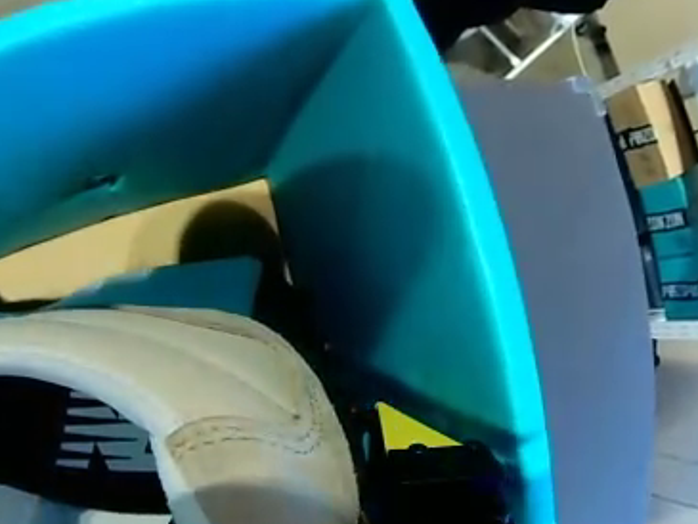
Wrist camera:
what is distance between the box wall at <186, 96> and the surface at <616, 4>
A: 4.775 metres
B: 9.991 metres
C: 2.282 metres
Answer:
C
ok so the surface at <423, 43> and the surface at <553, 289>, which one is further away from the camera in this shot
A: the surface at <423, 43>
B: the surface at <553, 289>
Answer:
B
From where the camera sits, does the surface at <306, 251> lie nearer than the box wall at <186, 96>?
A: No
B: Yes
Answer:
A
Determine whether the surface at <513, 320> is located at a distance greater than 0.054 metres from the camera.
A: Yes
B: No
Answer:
A
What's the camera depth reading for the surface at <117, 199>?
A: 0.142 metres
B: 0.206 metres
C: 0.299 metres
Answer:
A
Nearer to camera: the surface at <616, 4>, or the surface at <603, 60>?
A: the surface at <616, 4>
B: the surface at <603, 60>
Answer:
A
